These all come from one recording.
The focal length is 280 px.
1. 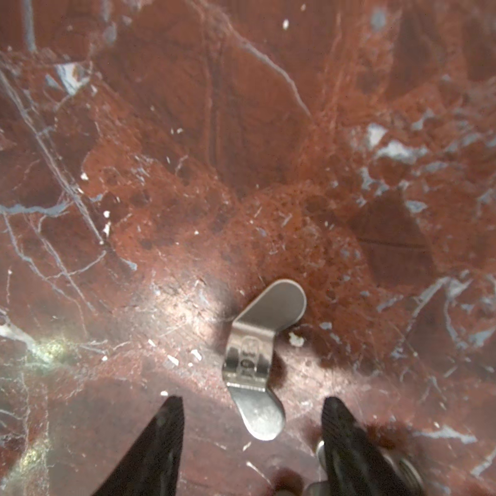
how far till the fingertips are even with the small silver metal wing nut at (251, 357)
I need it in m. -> Approx. 0.007 meters.
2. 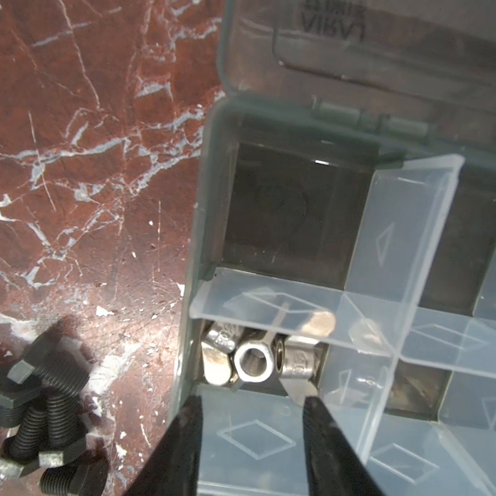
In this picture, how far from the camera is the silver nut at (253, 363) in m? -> Approx. 0.135 meters.
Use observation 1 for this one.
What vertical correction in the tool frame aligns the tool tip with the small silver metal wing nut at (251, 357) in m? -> 0.015 meters up.
